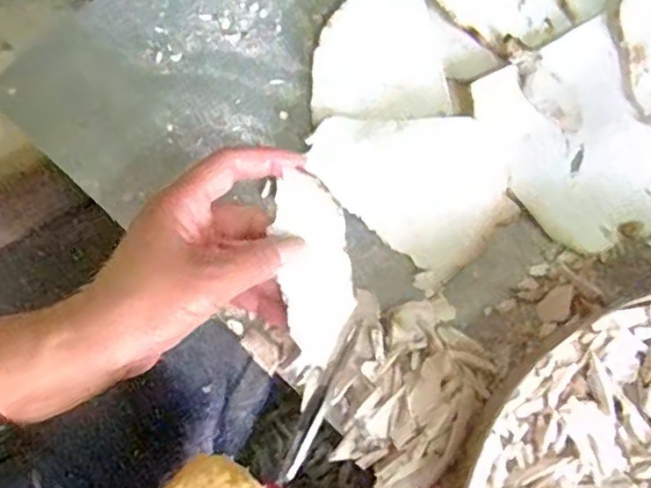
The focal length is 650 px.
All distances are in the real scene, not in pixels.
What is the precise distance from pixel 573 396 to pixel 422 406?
85mm

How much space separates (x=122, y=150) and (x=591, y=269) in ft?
1.014

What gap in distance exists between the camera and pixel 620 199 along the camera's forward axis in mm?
404

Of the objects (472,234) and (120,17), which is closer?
(472,234)

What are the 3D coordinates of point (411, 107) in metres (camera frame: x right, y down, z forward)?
(0.056, -0.089, 0.423)

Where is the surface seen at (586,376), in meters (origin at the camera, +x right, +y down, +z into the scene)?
(0.146, 0.074, 0.363)

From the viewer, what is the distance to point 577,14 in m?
0.437

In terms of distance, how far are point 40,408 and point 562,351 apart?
27.3 cm

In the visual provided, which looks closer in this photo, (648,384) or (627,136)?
(648,384)

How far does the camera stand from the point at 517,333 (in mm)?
387

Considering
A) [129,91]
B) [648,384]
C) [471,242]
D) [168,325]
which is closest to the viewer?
[168,325]

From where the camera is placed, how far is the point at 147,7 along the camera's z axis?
1.518 ft

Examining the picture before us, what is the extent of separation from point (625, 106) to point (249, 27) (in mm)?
258

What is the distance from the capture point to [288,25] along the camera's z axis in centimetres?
46.1

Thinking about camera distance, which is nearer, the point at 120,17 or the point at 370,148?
the point at 370,148

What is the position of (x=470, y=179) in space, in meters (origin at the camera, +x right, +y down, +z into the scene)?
(0.091, -0.040, 0.406)

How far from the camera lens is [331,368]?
0.342 m

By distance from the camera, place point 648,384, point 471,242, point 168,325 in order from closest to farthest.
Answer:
point 168,325
point 648,384
point 471,242

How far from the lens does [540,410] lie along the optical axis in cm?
36.0

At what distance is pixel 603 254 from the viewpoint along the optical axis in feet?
1.325

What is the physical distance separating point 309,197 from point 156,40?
0.192 metres

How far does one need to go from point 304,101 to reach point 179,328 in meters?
0.202

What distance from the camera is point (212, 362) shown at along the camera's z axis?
0.438 meters
